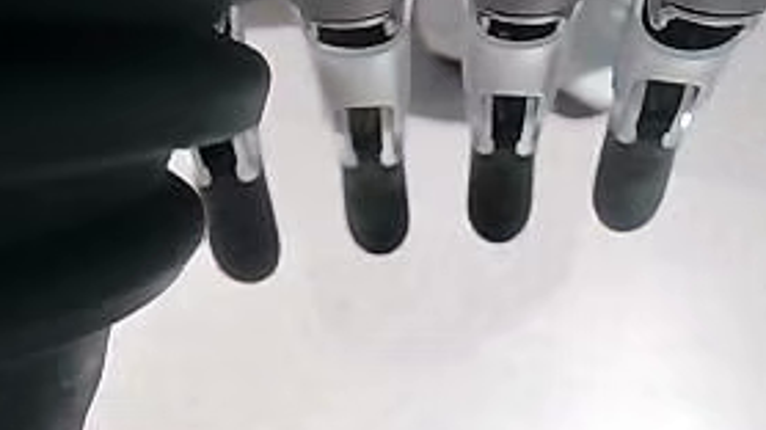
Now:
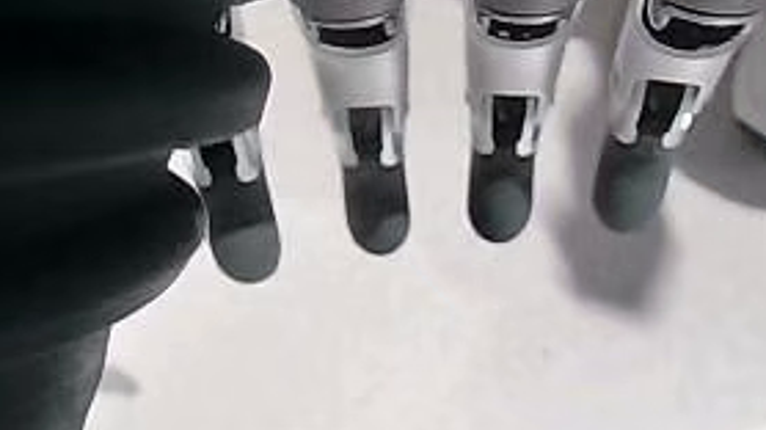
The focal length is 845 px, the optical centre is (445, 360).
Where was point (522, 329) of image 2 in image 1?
[325, 288]
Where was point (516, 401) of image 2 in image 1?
[343, 350]
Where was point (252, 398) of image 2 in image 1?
out of view
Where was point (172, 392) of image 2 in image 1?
out of view
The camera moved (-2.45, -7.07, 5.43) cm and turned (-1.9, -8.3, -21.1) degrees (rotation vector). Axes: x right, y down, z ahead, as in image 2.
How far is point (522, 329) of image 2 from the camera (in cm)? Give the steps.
Same point in image 1: (325, 288)
Lens distortion: small
Without the rotation = (325, 288) rotated by (1.9, 8.3, 21.1) degrees = (484, 245)
Disparity in y = 245 - 329 = -84 px
Pixels from centre = 245 - 360 = -115 px
Depth = (focal length · move down - pixels from centre · move ahead) / disparity = (845 · (-7.07) - (-115) · 5.43) / (-84) = (-5974.15 - (-624.45)) / (-84) = -5349.7 / (-84) = 63.7 cm
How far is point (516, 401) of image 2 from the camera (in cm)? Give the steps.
Same point in image 1: (343, 350)
Lens distortion: small
Without the rotation = (343, 350) rotated by (1.9, 8.3, 21.1) degrees = (479, 309)
Disparity in y = 309 - 401 = -92 px
Pixels from centre = 309 - 360 = -51 px
Depth = (focal length · move down - pixels from centre · move ahead) / disparity = (845 · (-7.07) - (-51) · 5.43) / (-92) = (-5974.15 - (-276.93)) / (-92) = -5697.22 / (-92) = 61.9 cm
